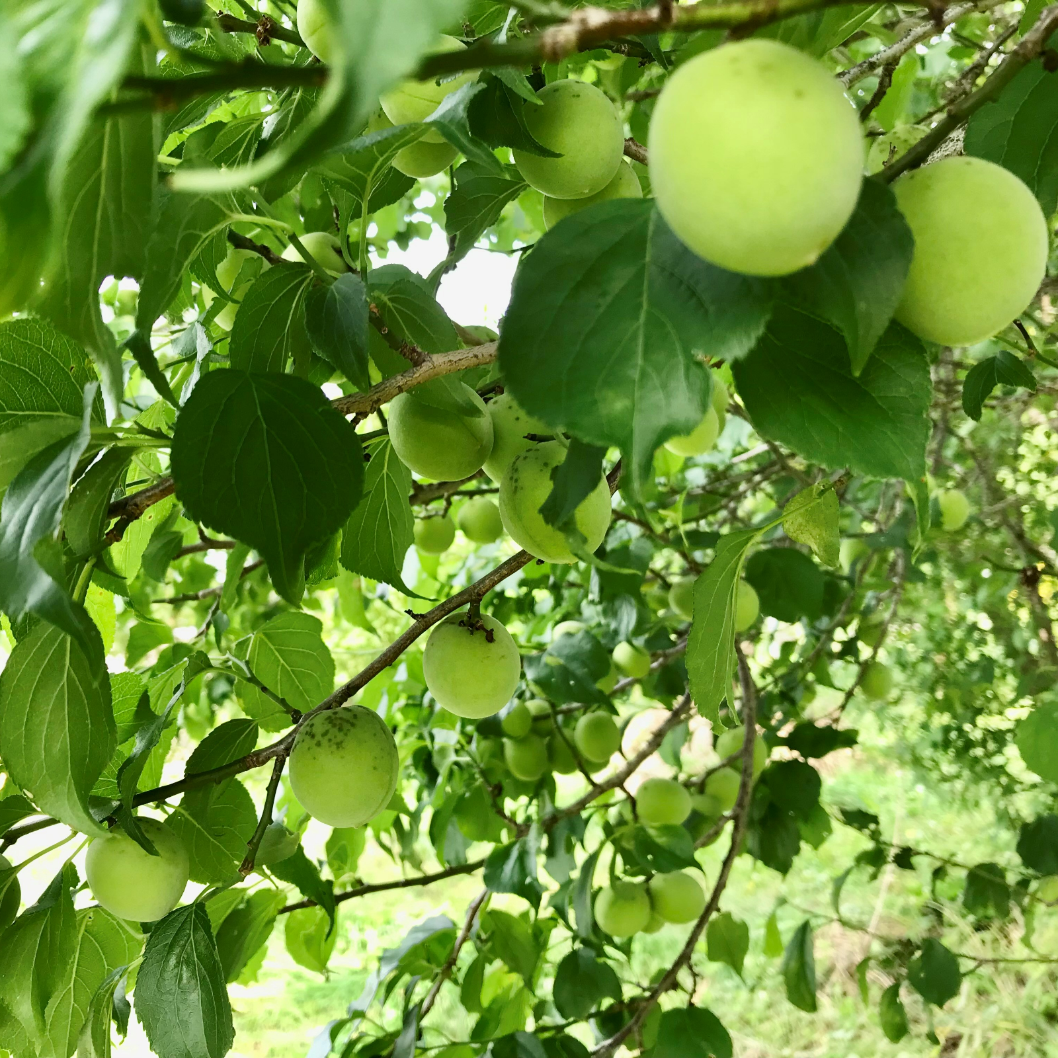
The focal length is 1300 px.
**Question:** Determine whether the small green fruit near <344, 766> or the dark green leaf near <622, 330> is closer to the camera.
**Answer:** dark green leaf

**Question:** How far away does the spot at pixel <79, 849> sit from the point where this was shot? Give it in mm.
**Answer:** 396

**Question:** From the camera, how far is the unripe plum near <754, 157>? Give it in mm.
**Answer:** 202

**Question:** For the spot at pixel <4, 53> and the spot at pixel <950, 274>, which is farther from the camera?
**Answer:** spot at pixel <950, 274>

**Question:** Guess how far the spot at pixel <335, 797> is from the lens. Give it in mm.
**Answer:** 399

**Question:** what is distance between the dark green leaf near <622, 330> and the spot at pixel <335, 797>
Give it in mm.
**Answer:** 219

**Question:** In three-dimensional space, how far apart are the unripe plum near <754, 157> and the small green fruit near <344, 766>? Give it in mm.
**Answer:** 250

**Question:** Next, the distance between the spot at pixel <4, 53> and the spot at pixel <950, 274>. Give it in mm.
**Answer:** 165

